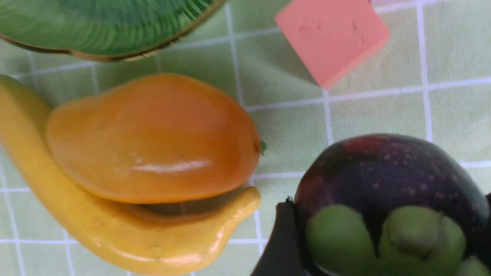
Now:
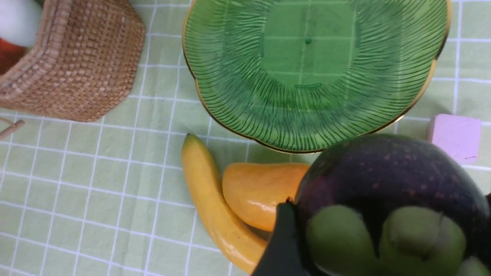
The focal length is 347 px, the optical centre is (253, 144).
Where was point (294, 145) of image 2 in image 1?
[139, 43]
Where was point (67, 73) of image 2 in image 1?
out of view
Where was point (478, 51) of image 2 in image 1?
out of view
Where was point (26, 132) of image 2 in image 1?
out of view
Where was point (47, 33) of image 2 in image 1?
out of view
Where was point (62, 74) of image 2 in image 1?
out of view
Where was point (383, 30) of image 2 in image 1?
out of view
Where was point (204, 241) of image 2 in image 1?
hidden
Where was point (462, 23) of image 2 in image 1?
out of view
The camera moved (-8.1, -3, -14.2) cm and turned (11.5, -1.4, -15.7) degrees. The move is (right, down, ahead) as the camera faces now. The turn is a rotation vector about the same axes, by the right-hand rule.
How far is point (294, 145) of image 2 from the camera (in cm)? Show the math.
Match in image 1: (139, 43)
Lens distortion: small
With the camera's turn undone = (139, 43) rotated by (-11.5, 1.4, 15.7) degrees = (174, 91)
Disparity in x = 174 − 294 = -120 px
Pixels from centre = 174 − 253 = -79 px
Depth = (focal length × move right − pixels from centre × move ahead) / disparity = (347 × (-8.1) − (-79) × (-14.2)) / (-120) = (-2810.7 − 1121.8) / (-120) = -3932.5 / (-120) = 32.8 cm
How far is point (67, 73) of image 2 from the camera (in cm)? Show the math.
Match in image 1: out of view, so can't triangulate
Estimated depth ≈ 34.9 cm
